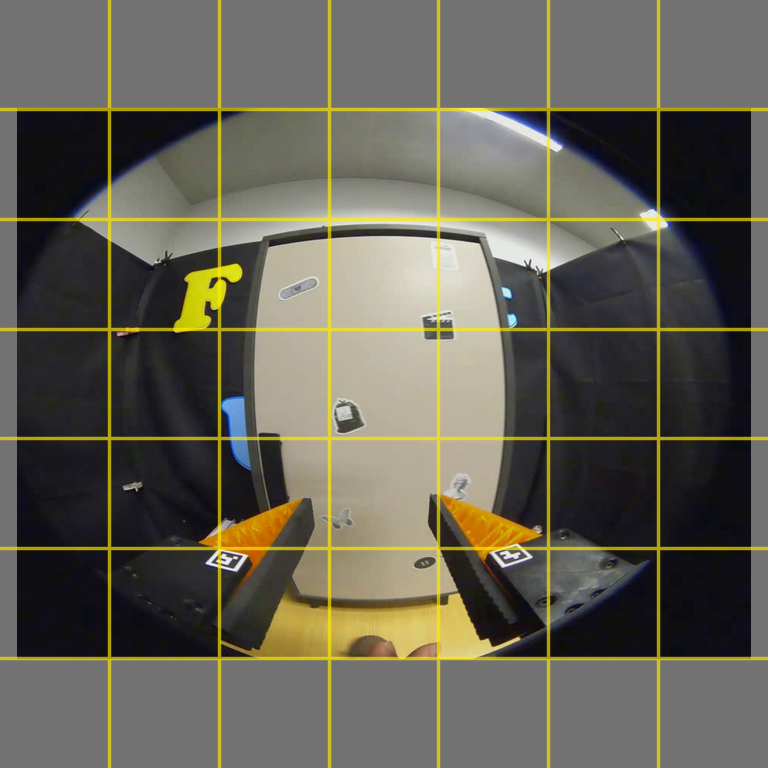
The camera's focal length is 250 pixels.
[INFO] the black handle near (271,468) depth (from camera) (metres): 0.320
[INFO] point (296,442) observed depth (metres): 0.329
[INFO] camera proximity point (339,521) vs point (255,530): point (255,530)
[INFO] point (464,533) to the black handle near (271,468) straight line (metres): 0.309
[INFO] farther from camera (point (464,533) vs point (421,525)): point (421,525)
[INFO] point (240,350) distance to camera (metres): 0.725
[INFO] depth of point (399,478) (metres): 0.337
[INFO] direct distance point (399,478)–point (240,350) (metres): 0.699
